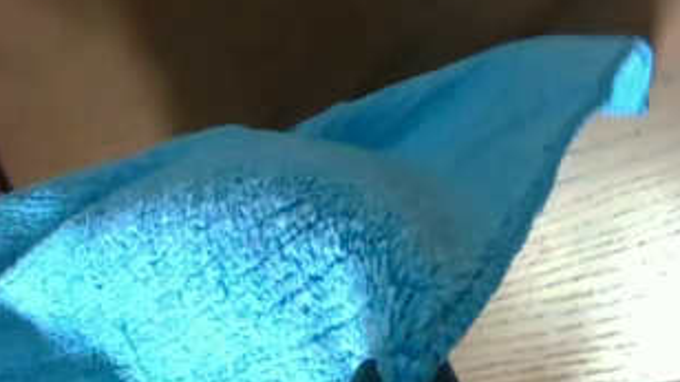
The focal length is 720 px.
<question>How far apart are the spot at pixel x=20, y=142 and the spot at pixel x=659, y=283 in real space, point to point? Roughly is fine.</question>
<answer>approx. 0.42 meters</answer>
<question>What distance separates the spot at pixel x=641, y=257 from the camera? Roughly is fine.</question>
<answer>approx. 0.31 meters</answer>
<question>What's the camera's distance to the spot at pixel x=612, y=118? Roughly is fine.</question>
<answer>approx. 0.30 meters</answer>
